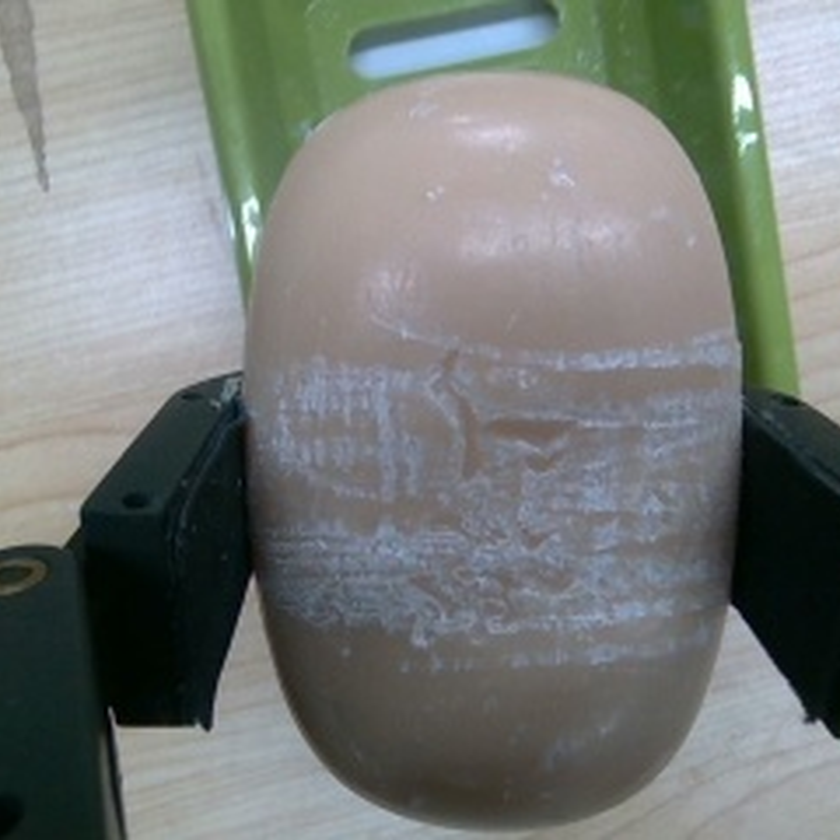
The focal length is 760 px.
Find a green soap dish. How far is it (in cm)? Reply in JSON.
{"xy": [285, 50], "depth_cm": 15.1}
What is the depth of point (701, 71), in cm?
13.2
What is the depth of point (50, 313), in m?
0.17
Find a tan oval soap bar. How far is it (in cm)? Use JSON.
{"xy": [491, 383], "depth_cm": 7.1}
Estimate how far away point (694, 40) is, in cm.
13.2
